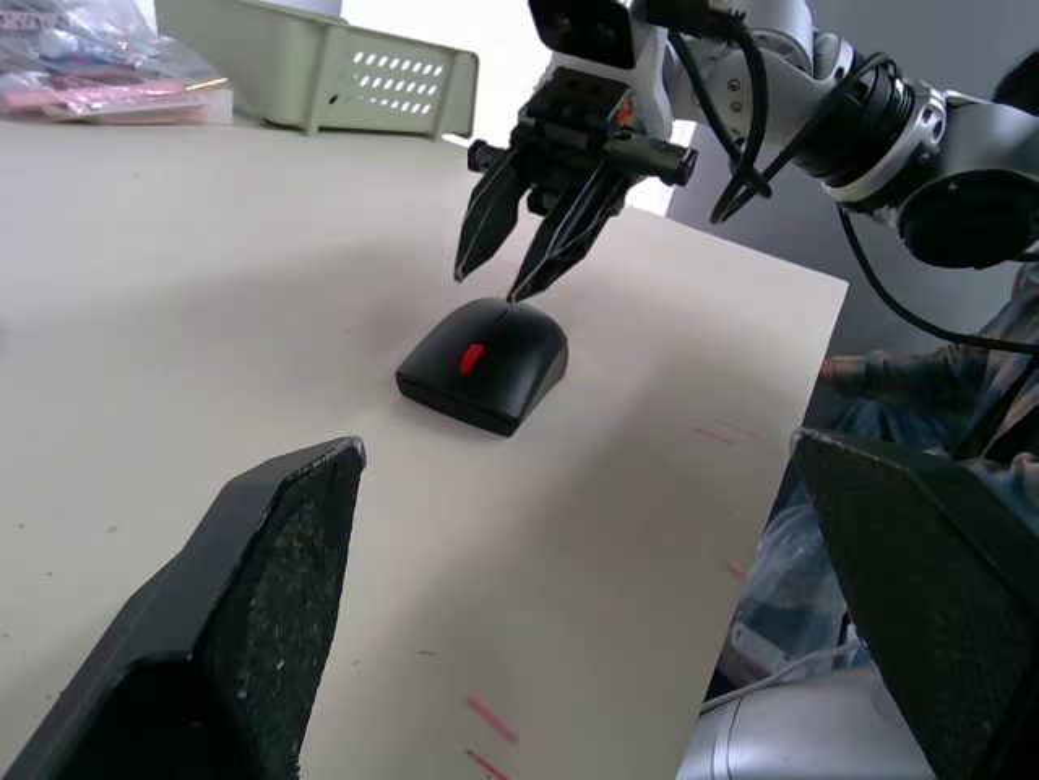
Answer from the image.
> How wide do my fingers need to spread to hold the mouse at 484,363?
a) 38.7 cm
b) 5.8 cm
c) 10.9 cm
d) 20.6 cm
b)
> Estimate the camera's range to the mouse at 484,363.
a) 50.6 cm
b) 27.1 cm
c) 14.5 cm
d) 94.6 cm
b)
